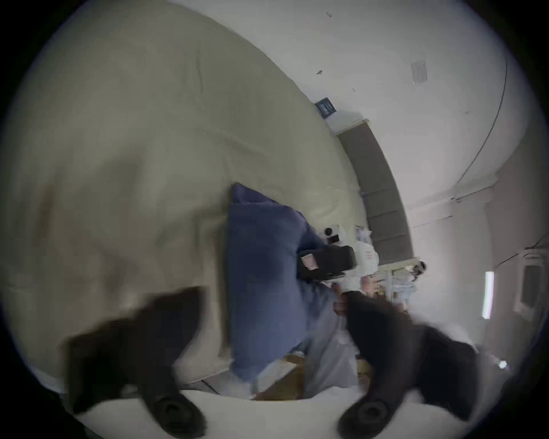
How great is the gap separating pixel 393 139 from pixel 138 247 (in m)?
2.068

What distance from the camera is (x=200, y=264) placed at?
13.6cm

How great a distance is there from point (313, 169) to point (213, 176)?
1.104 ft

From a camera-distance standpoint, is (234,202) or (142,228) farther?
(234,202)

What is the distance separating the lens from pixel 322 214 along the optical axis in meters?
0.406

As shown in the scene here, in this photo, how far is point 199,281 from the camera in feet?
0.430

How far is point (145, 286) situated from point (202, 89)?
0.879 ft

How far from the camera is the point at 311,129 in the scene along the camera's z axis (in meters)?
0.572

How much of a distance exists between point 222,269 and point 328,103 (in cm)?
134.6

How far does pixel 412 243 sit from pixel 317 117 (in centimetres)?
97.4

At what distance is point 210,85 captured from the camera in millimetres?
193

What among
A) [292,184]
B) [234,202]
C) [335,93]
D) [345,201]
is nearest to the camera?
[234,202]

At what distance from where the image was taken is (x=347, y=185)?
2.551 ft

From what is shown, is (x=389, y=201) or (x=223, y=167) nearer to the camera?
(x=223, y=167)

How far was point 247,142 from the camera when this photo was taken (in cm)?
23.3

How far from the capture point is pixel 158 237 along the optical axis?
111mm

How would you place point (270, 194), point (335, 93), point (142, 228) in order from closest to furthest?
point (142, 228) → point (270, 194) → point (335, 93)

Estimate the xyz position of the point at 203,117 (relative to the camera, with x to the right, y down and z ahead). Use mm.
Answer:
(-94, -136, 173)

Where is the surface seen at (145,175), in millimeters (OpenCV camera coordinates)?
(-113, -39, 109)

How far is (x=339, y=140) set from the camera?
116.6 cm

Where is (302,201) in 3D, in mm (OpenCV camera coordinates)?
(57, -38, 329)

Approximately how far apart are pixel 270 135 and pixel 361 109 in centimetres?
126.8

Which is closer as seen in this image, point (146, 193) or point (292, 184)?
point (146, 193)
